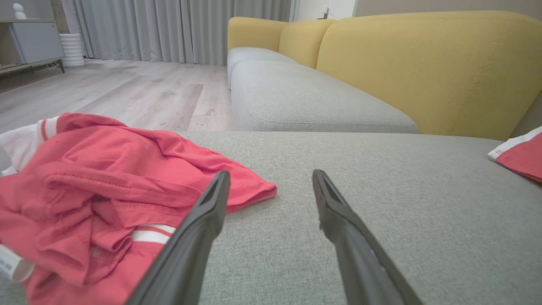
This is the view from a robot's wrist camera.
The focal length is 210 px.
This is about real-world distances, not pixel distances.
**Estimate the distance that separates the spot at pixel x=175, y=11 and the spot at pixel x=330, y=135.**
Roughly 344.8 cm.

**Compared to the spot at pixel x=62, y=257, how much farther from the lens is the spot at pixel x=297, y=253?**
Approximately 5.1 cm.

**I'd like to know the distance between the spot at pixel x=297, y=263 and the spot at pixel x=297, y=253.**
It's about 0.9 cm.

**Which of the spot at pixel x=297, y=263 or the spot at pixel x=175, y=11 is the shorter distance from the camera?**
The spot at pixel x=297, y=263 is closer.

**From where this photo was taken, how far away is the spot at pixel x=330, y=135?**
Estimated at 39.4 cm.

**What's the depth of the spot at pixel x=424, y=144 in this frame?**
Looks like 38.2 cm.

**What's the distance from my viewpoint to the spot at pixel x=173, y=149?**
Depth: 23.6 cm.

